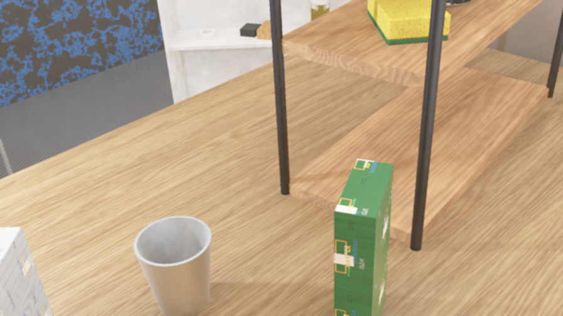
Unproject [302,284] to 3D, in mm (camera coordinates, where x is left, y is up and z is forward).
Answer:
(-24, -144, 681)

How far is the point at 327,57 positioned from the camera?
2.218 ft

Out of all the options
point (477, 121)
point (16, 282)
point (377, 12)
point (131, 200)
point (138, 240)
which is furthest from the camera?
point (477, 121)

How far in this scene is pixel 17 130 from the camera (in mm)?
2703

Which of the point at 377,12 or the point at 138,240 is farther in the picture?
the point at 377,12

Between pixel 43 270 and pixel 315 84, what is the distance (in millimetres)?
595

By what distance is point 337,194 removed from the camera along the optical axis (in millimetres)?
794

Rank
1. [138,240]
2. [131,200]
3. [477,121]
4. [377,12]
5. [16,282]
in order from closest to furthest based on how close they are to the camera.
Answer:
1. [16,282]
2. [138,240]
3. [377,12]
4. [131,200]
5. [477,121]

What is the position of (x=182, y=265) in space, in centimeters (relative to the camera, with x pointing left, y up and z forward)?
(9.8, -10.7, 59.2)

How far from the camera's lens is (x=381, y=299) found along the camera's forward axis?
2.015 feet

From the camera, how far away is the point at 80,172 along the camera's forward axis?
902mm

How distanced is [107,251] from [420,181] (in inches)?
15.41

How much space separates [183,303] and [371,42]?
358 mm

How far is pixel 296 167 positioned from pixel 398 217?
196 mm

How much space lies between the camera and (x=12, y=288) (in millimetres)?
488

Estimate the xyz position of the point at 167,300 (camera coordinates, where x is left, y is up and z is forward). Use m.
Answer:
(0.119, -0.150, 0.626)

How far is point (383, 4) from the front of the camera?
0.70 m

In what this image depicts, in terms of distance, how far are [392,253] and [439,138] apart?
257 mm

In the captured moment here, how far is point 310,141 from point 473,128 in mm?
253

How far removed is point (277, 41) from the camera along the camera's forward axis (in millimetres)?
706

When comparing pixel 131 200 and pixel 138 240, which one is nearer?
pixel 138 240

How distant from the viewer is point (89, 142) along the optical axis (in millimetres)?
978
